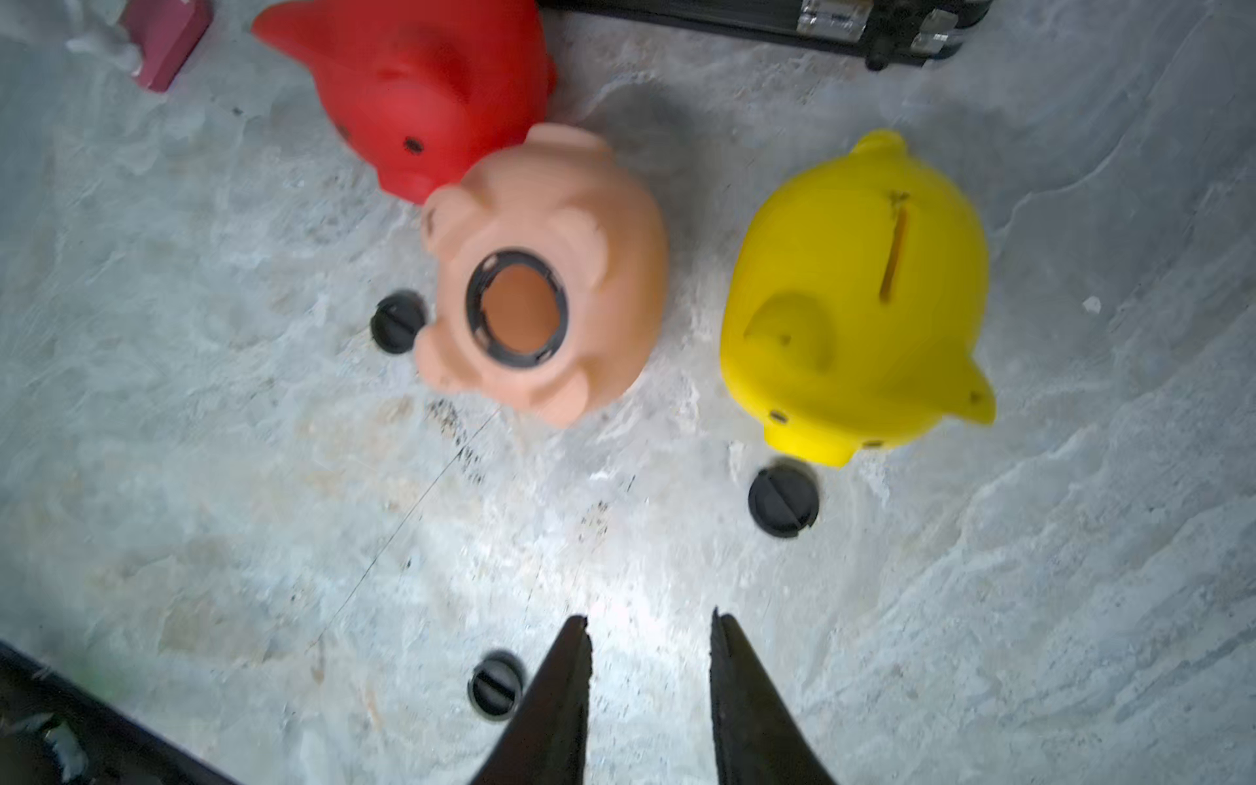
In the camera's frame, with x right, y down, z forward, what is the (x, y, z) position of the peach-pink piggy bank in millimetres?
[-36, -53, 164]

What is the camera-relative position of the red pig, in millimetres, with the axes x right, y down, z forward?
[-81, -116, 175]

